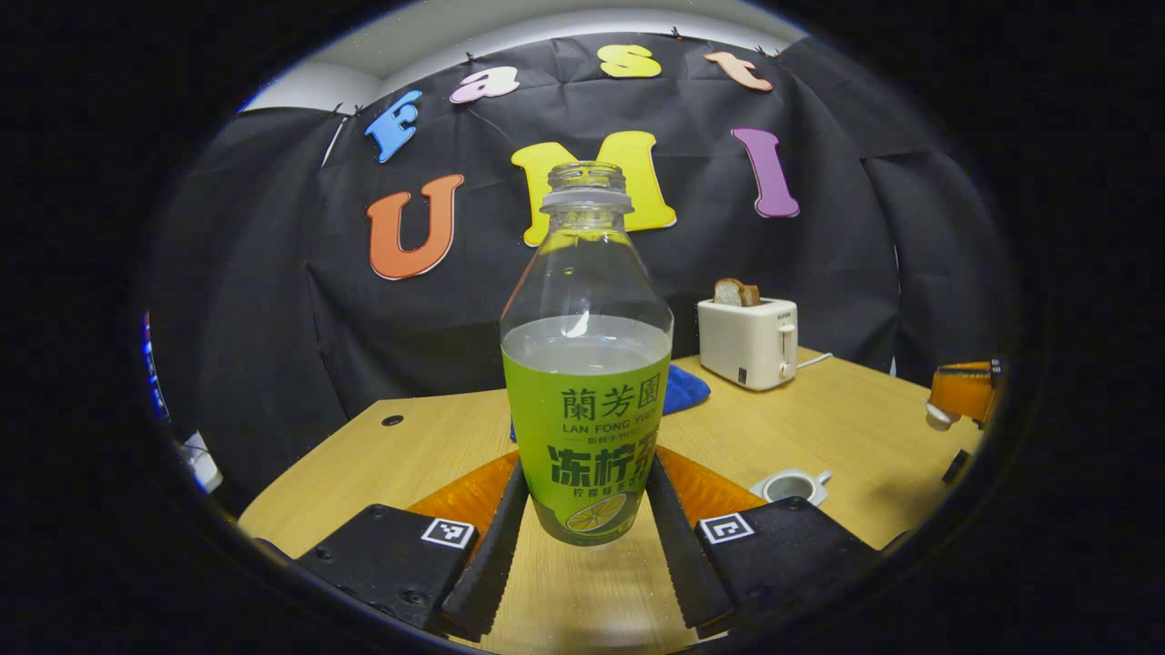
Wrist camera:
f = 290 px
Hey, how wide's the bottle?
A: 8.5 centimetres B: 5.3 centimetres
=> B
How far away does the bottle sit from the point where this was shot?
A: 37.0 centimetres B: 8.2 centimetres C: 13.5 centimetres D: 22.4 centimetres
=> B
